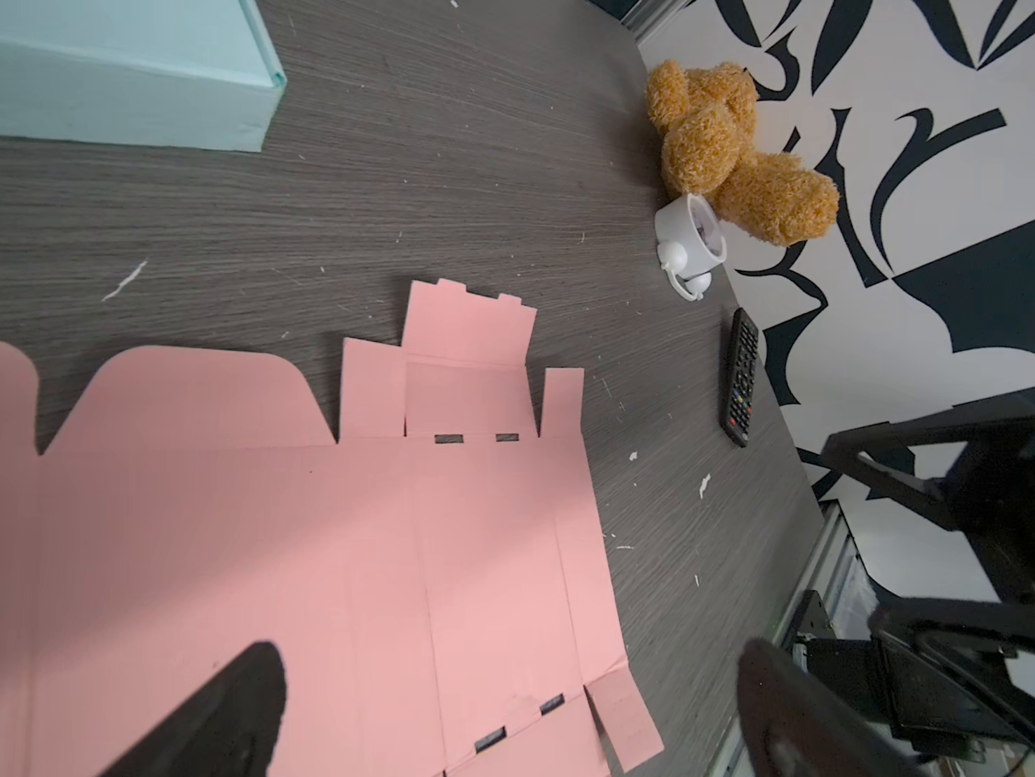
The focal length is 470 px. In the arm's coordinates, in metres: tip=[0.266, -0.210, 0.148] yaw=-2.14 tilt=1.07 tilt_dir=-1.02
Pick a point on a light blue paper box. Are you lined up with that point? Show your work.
Light blue paper box: at (102, 71)
Spot straight below the gripper: (286, 658)
Offset right in the image ≈ -0.112 m
Offset up in the image ≈ 0.181 m
Image right, in the arm's axes = (cos(yaw), sin(yaw)) = (cos(-2.14), sin(-2.14)) = (-0.539, -0.842)
Image up, in the arm's axes = (-sin(yaw), cos(yaw)) = (0.842, -0.539)
Move = offset right × image right + offset up × image up = -0.112 × (-0.539, -0.842) + 0.181 × (0.842, -0.539) = (0.213, -0.003) m
Target = tip + move = (0.266, -0.210) + (0.213, -0.003) = (0.479, -0.213) m
Distance to move = √(0.213² + (-0.003)²) = 0.213 m
Lined up (within 0.02 m)? 0.213 ≥ 0.02, so no
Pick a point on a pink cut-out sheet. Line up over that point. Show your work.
Pink cut-out sheet: at (36, 594)
Spot straight below the gripper: (286, 658)
Offset right in the image ≈ -0.081 m
Offset up in the image ≈ 0.018 m
Image right, in the arm's axes = (cos(yaw), sin(yaw)) = (cos(-2.14), sin(-2.14)) = (-0.539, -0.842)
Image up, in the arm's axes = (-sin(yaw), cos(yaw)) = (0.842, -0.539)
Move = offset right × image right + offset up × image up = -0.081 × (-0.539, -0.842) + 0.018 × (0.842, -0.539) = (0.059, 0.058) m
Target = tip + move = (0.266, -0.210) + (0.059, 0.058) = (0.325, -0.152) m
Distance to move = √(0.059² + 0.058²) = 0.083 m
Lined up before the move (within 0.02 m)? 0.083 ≥ 0.02, so no
